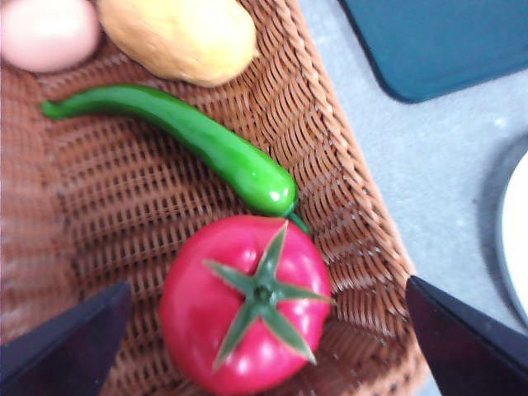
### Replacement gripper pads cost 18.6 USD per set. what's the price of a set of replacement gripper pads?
A set costs 18.6 USD.

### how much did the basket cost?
I can't tell the basket's price from a photo.

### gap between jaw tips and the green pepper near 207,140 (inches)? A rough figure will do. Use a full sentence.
The green pepper near 207,140 is located 5 inches from the end effector's fingertips.

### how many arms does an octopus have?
Eight arms

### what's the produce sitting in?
It's in a brown woven basket on a grey surface.

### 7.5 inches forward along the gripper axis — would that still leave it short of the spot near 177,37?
No.

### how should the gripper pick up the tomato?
Grip it gently around the sides with light force so it doesn't get squashed or dented.

